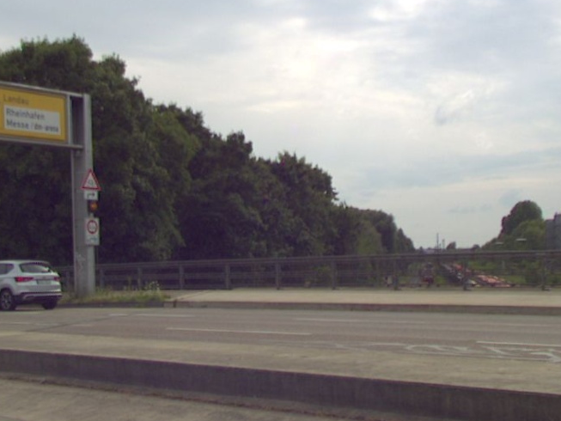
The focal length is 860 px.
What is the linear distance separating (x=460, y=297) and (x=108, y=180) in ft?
73.7

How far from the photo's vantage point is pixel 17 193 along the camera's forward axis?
38257 millimetres

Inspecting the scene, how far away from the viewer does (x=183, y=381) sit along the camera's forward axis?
7.64m

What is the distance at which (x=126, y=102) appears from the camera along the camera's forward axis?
40542 millimetres

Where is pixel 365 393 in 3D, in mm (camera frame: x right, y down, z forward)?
(641, 1357, 6520)

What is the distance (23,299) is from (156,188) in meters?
18.9

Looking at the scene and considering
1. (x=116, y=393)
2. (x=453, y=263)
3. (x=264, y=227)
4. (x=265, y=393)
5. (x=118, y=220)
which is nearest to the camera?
(x=265, y=393)

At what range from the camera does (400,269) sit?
25676 millimetres

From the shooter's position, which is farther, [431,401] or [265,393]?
[265,393]

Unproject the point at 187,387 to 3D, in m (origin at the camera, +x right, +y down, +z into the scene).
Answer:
(-0.84, 1.54, 7.58)

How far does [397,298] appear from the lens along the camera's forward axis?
24300 mm

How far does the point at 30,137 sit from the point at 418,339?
1758 centimetres

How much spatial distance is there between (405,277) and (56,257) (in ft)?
64.8

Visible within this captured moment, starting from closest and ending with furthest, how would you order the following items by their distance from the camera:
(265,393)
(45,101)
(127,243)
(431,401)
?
(431,401), (265,393), (45,101), (127,243)

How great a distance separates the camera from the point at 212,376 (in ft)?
24.4

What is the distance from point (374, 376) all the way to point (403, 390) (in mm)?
776

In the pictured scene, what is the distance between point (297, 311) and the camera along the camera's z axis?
22372mm

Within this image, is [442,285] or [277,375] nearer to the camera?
[277,375]

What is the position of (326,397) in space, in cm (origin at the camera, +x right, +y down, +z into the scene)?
(35, 143, 673)

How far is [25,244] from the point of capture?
41126mm

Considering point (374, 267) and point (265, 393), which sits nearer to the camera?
point (265, 393)

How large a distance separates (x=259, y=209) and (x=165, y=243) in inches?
662

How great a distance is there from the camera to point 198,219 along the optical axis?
5329 centimetres
